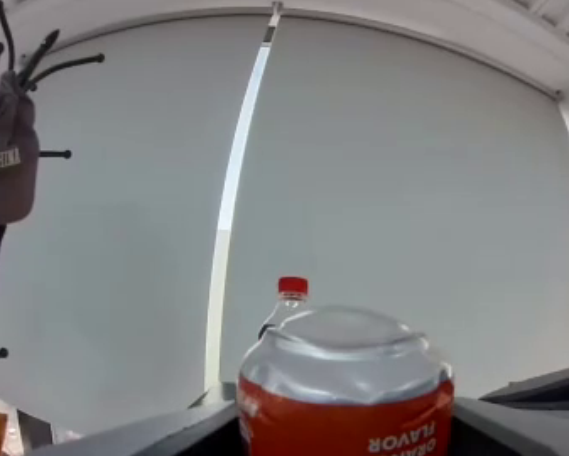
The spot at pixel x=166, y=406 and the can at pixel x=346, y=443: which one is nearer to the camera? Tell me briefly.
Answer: The can at pixel x=346, y=443 is nearer the lens.
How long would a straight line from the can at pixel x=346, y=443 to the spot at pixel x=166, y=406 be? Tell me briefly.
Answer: Roughly 807 millimeters in a straight line.
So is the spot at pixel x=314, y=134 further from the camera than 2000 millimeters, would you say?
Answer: no
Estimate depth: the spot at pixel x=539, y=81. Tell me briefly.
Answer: About 1039 millimeters from the camera.
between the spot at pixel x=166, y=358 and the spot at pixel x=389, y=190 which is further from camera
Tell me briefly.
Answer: The spot at pixel x=389, y=190 sits farther back.
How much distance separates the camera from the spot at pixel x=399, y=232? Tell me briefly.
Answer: That's 747 millimeters.
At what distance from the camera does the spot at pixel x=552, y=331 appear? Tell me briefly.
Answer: 583 millimeters or so.
